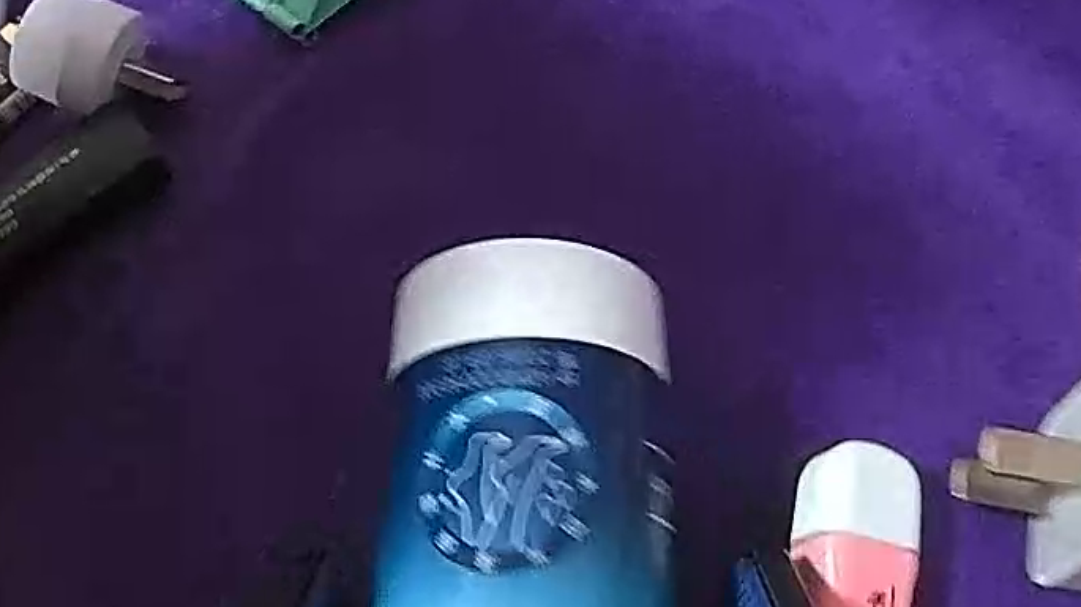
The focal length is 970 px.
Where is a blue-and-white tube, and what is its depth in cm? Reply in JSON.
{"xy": [529, 579], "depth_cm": 9.6}
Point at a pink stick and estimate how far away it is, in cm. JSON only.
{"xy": [862, 588], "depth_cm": 11.5}
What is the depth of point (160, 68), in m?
0.184
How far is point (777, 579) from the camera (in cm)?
10.8
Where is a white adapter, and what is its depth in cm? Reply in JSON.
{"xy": [76, 51], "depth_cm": 16.3}
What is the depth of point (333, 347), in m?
0.150
